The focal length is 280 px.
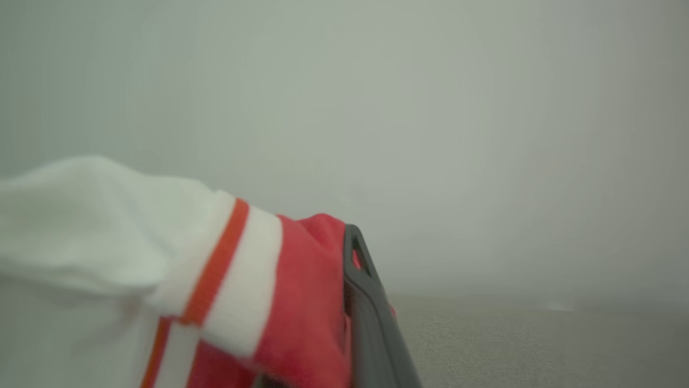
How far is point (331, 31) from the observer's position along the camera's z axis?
0.538 m

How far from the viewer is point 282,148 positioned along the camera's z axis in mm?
615

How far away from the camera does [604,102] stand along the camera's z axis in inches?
19.88

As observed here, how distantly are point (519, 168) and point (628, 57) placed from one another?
254 mm

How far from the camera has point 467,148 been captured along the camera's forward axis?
0.565m

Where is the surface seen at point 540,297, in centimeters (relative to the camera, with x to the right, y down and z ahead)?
(47.3, 24.9, 64.6)

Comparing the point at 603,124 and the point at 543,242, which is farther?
the point at 543,242

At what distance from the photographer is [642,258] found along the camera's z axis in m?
0.582

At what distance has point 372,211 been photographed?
2.073 feet

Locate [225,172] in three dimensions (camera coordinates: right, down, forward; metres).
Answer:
(-0.273, -0.049, 0.648)

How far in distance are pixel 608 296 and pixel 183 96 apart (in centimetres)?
107.3

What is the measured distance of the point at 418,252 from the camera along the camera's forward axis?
64.8 centimetres

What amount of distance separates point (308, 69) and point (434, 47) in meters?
0.238

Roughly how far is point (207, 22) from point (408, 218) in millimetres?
570

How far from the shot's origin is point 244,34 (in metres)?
0.559

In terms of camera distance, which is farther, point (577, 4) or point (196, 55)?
point (196, 55)

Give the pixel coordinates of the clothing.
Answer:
[150, 285]
